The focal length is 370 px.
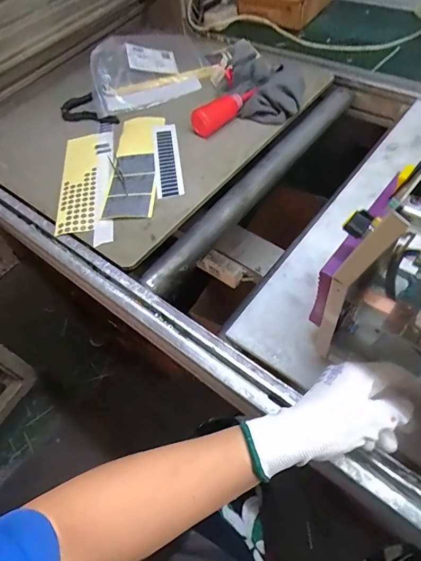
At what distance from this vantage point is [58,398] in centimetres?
117.8

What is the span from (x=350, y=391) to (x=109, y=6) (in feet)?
3.88

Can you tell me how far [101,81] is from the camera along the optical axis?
30.21 inches

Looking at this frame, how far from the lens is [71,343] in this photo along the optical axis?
1.24m

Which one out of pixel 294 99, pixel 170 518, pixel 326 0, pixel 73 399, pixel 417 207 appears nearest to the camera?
pixel 417 207

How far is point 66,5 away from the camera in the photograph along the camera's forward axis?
0.94 meters

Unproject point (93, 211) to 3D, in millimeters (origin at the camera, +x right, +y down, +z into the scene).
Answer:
(-190, -111, 601)

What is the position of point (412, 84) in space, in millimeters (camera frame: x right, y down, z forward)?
(423, -409, 774)

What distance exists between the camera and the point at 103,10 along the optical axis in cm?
100.2

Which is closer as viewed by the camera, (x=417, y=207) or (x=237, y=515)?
(x=417, y=207)

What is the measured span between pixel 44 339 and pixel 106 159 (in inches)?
31.48

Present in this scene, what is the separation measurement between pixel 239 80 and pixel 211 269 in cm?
39.3

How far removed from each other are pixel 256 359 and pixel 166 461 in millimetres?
174

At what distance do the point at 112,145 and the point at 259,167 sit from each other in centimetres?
28.3

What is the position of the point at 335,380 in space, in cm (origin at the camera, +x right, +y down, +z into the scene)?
(11.0, 8.8, 32.7)

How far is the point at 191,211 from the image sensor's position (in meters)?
0.59

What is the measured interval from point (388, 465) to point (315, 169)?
2.616 feet

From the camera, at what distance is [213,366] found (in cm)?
43.9

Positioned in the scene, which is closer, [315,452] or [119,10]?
[315,452]

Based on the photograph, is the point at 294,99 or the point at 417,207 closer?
the point at 417,207

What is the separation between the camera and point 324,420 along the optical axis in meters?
0.30

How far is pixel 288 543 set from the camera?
2.914 feet

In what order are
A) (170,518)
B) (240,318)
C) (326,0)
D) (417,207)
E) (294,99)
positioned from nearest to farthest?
(417,207)
(170,518)
(240,318)
(294,99)
(326,0)
